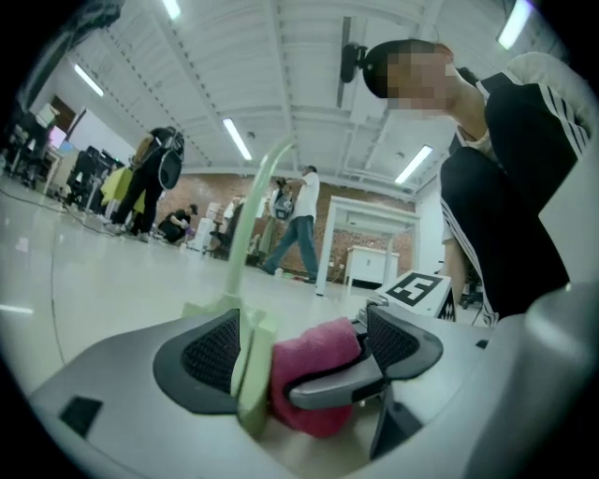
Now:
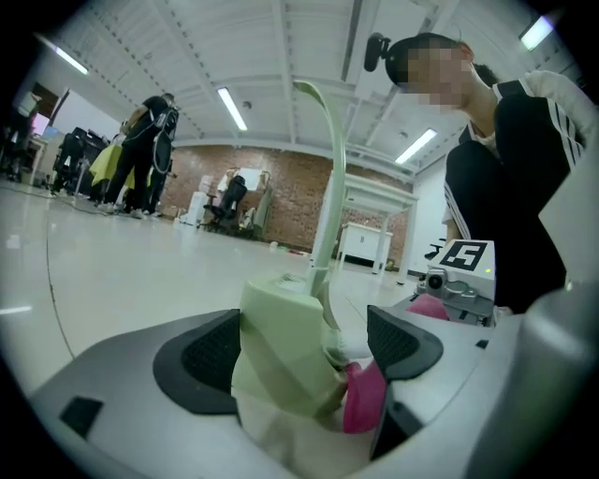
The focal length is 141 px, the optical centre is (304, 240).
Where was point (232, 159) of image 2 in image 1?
[238, 187]
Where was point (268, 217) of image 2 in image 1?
[273, 244]
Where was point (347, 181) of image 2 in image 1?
[348, 205]
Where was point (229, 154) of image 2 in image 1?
[235, 183]
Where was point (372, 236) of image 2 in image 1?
[378, 258]
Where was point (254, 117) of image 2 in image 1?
[257, 147]
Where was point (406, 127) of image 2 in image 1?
[402, 147]
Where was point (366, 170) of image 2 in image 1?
[367, 193]
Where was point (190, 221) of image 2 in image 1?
[197, 247]
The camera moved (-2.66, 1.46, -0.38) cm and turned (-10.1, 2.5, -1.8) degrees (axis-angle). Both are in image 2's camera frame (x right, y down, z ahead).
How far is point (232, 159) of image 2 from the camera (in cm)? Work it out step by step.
In image 1: (238, 187)
Lens distortion: too large to triangulate
Depth by eye ≈ 335.3 cm
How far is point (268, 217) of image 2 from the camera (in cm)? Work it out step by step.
In image 1: (273, 244)
Lens distortion: small
Corrected for the turn = (273, 244) rotated by (10.1, -2.5, 1.8) degrees = (266, 218)
Disparity in x = 266 - 268 = -2 px, too small to triangulate
Depth by eye ≈ 329.2 cm
